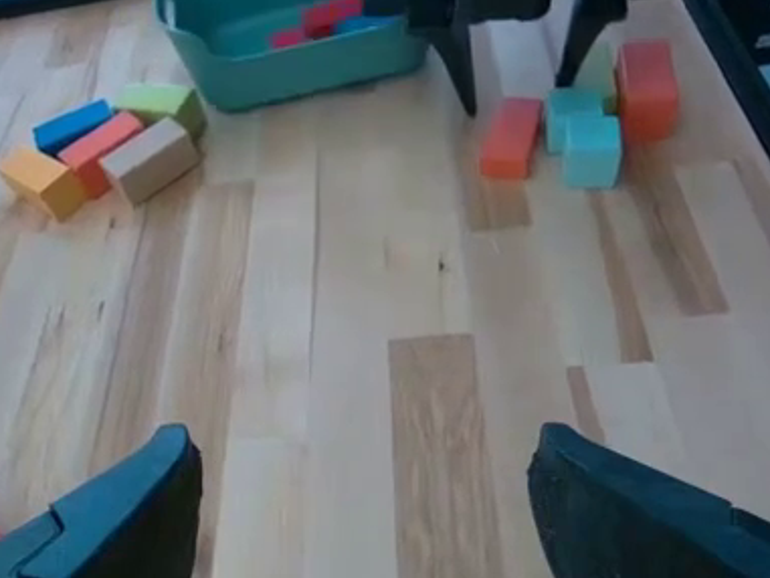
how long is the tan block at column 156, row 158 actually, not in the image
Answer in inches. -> I'd put the tan block at column 156, row 158 at 2.5 inches.
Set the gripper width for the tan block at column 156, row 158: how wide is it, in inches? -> It's about 1.5 inches across.
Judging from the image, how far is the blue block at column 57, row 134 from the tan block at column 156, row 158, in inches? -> Close to 3.5 inches.
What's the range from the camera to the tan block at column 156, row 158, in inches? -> 18.1 inches, roughly.
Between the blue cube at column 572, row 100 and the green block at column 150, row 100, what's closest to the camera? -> The closer one is the blue cube.
